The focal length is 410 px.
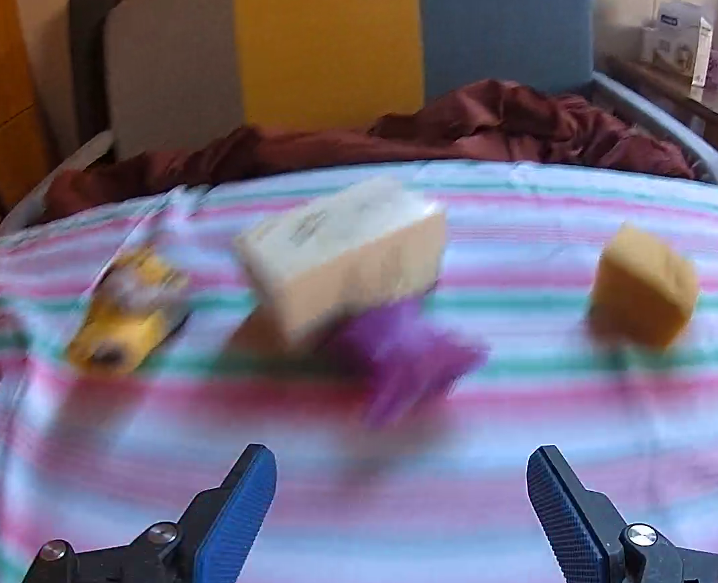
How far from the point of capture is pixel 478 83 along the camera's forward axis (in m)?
0.475

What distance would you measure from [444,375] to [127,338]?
0.473 ft

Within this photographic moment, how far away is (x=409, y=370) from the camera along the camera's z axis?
150mm

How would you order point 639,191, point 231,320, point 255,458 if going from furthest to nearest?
point 639,191 > point 231,320 > point 255,458

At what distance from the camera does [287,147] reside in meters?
0.375

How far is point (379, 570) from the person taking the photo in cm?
11.7

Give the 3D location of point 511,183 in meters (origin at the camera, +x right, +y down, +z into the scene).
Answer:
(0.122, -0.090, 0.313)

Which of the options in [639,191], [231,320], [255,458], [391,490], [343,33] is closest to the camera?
[255,458]

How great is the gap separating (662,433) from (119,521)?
0.795ft

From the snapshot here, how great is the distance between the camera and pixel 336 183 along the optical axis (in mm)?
334

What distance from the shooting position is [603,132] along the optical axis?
0.479 m

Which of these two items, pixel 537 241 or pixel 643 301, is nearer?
pixel 643 301

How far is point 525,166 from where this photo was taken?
337mm

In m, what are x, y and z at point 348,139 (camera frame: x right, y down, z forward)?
(-0.012, -0.149, 0.384)

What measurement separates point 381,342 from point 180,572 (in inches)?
4.37

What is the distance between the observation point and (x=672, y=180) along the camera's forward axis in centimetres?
31.9

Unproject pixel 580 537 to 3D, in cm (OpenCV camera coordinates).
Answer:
(4.5, 5.0, 6.4)

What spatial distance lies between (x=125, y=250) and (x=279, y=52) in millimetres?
626

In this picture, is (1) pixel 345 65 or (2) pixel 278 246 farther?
(1) pixel 345 65

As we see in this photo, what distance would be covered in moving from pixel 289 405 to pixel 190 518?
102 mm

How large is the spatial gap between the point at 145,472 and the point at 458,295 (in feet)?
0.597

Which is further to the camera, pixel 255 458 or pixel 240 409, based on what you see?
pixel 240 409

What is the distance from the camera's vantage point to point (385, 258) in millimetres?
192
